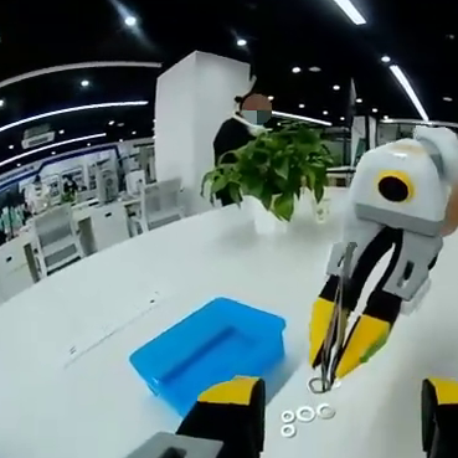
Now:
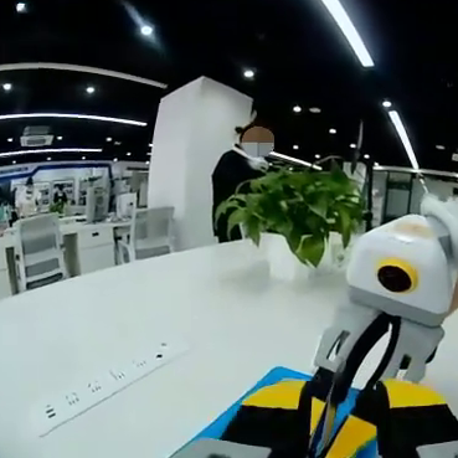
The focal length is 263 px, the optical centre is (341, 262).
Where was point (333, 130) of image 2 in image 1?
[336, 87]
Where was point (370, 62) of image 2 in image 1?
[362, 20]
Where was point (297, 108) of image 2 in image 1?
[296, 69]
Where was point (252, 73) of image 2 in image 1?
[245, 42]
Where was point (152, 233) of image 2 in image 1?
[163, 205]
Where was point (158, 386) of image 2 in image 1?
[148, 320]
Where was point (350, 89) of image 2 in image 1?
[347, 48]
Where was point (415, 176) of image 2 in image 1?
hidden
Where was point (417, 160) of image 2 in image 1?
[426, 112]
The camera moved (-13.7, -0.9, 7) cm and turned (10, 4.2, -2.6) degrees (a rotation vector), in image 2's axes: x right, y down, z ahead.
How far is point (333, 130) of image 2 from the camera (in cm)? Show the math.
Same point in image 1: (336, 87)
Lens distortion: too large to triangulate
Estimated depth ≈ 490.9 cm
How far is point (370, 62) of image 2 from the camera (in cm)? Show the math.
Same point in image 1: (362, 20)
Lens distortion: too large to triangulate
Estimated depth ≈ 218.3 cm
